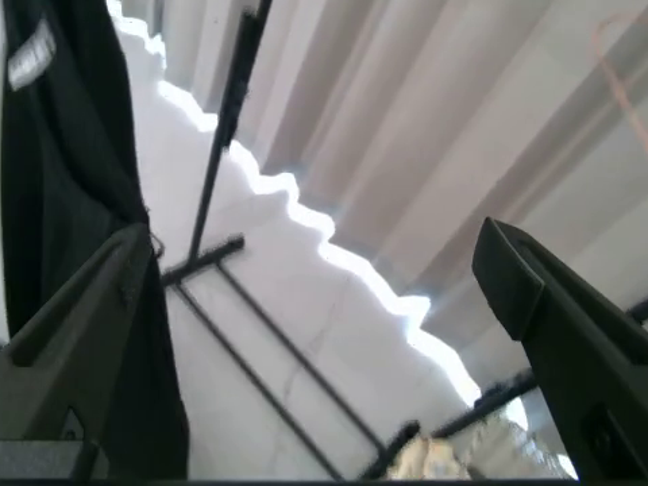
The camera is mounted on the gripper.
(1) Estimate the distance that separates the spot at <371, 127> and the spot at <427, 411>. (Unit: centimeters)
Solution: 79 cm.
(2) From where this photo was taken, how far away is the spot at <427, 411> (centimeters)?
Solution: 124 cm.
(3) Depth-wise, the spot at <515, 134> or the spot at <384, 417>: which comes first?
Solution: The spot at <515, 134>.
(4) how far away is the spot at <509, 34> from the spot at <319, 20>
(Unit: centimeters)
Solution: 47 cm.
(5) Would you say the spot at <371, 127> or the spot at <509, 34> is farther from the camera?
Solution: The spot at <371, 127>.
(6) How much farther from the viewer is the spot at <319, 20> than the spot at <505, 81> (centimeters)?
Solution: 20 cm.
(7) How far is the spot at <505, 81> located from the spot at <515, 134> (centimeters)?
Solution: 11 cm.
